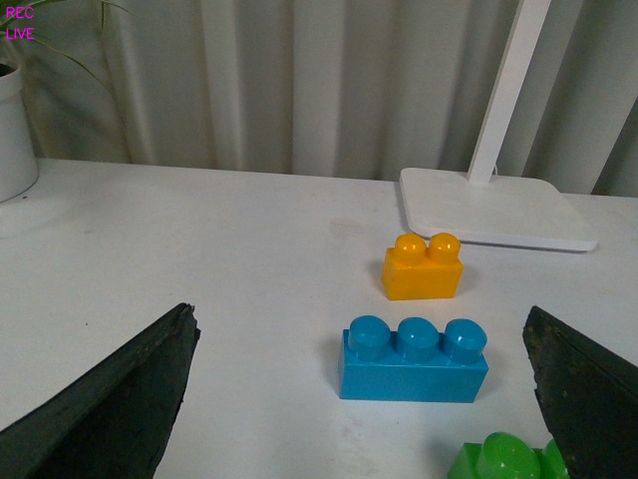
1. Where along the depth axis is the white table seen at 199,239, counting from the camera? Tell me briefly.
Roughly 44.2 centimeters.
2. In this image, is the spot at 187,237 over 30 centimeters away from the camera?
Yep
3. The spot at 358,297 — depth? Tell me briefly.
Estimated at 37.3 centimeters.
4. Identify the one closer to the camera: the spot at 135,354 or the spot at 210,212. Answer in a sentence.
The spot at 135,354 is closer to the camera.
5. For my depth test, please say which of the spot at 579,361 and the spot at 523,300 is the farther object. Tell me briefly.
Looks like the spot at 523,300.
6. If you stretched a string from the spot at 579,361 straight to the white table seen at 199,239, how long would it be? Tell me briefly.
About 40.7 centimeters apart.
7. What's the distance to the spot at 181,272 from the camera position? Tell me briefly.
Around 39.4 centimeters.
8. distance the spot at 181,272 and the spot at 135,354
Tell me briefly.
Roughly 33.2 centimeters.
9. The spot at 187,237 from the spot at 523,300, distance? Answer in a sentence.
My estimate is 35.6 centimeters.
